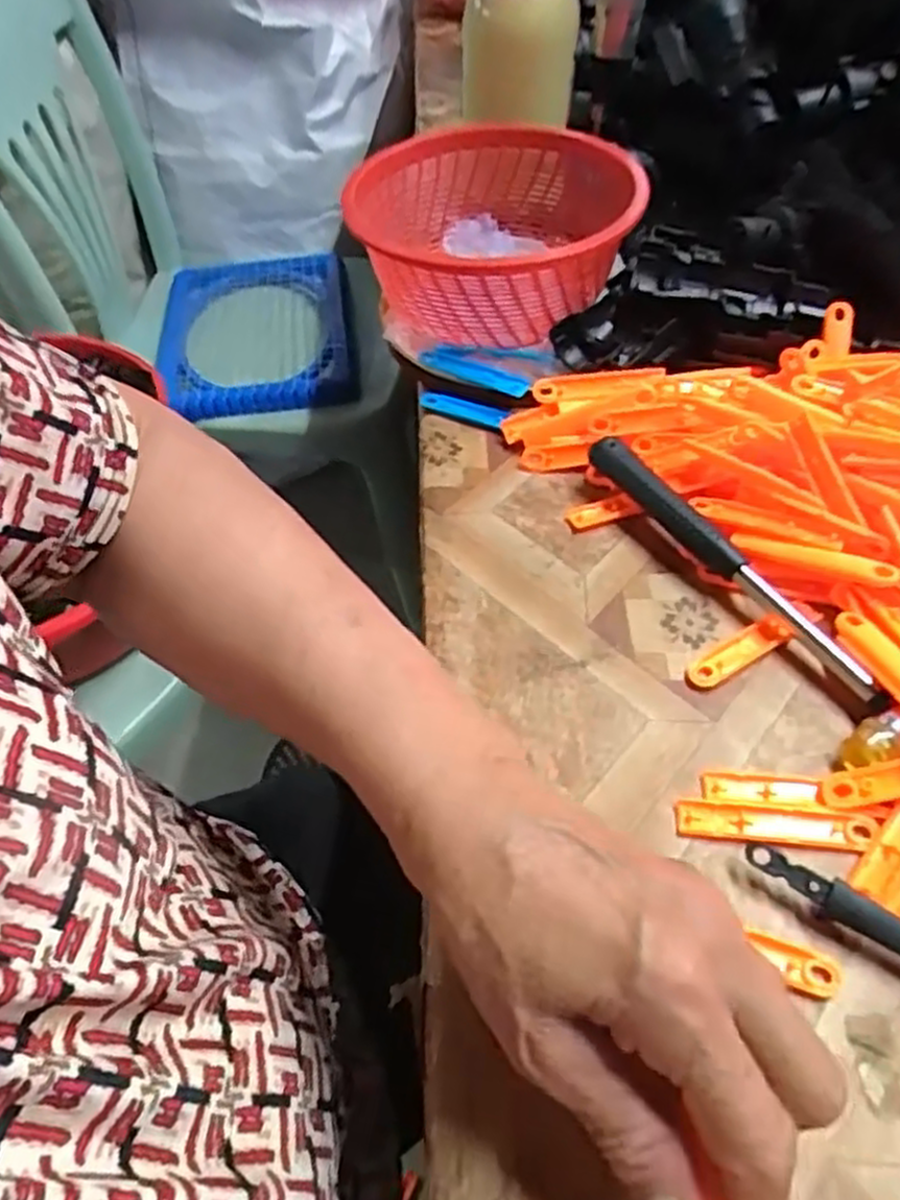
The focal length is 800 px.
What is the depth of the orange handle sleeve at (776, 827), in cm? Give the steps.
Endpoints: (674, 818), (876, 835)
Physical span ≈ 7.9 cm
Span in the image = √((876 − 674)² + (835 − 818)²) = 203 px
Depth = focal length × physical span ÷ span in the image = 800 × 7.9 ÷ 203 = 31.1 cm
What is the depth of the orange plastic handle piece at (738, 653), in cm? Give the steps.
Endpoints: (687, 685), (783, 623)
Physical span ≈ 5.3 cm
Span in the image = √((783 − 687)² + (685 − 623)²) = 114 px
Depth = focal length × physical span ÷ span in the image = 800 × 5.3 ÷ 114 = 37.2 cm
